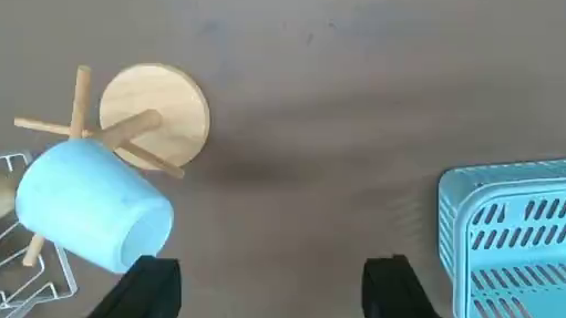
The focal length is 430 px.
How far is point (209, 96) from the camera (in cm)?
59.6
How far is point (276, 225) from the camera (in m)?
0.635
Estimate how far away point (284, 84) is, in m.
0.593
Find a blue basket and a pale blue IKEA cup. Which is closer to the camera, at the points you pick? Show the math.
Blue basket: pixel (545, 242), depth: about 63.8 cm
Pale blue IKEA cup: pixel (82, 199), depth: about 27.7 cm
Compare the depths: 27.7 < 63.8
Answer: pale blue IKEA cup
